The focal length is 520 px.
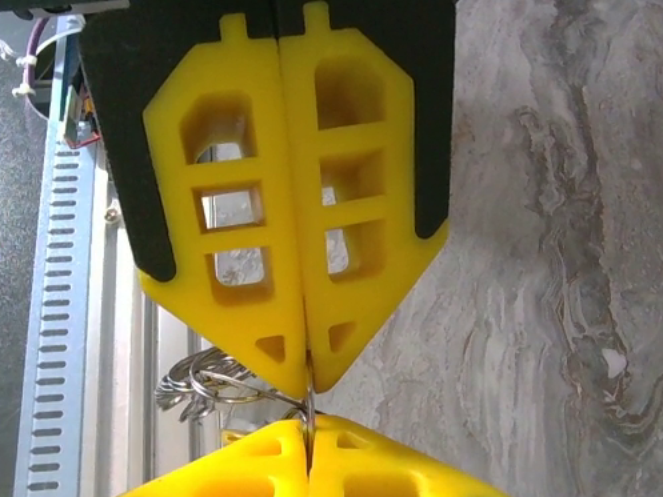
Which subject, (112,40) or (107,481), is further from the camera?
(107,481)

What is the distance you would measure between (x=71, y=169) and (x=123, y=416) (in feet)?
0.63

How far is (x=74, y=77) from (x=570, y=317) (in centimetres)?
43.6

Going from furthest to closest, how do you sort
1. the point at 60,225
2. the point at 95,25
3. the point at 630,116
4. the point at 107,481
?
the point at 630,116 → the point at 60,225 → the point at 107,481 → the point at 95,25

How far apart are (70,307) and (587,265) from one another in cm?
39.4

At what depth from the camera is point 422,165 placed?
8.2 cm

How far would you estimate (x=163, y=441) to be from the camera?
33.5cm

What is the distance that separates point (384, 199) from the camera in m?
0.08

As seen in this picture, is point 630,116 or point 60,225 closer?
point 60,225

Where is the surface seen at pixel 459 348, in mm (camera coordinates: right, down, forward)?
(93, 73, 386)

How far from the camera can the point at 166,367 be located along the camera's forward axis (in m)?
0.35

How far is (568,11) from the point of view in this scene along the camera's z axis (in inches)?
20.39

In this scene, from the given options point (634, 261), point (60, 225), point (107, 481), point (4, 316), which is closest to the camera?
point (107, 481)

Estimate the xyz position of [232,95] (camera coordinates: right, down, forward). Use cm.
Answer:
(-1.4, -2.1, 7.2)

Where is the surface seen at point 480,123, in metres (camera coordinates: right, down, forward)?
(0.128, -0.108, 0.457)

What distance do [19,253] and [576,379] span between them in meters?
0.42

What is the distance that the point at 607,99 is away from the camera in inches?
19.11

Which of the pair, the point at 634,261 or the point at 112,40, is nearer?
the point at 112,40

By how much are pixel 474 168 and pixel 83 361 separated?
33.6cm

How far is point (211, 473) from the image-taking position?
0.07m

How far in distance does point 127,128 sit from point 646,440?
0.43m

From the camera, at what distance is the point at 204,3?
0.07 metres

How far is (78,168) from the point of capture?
1.287 feet
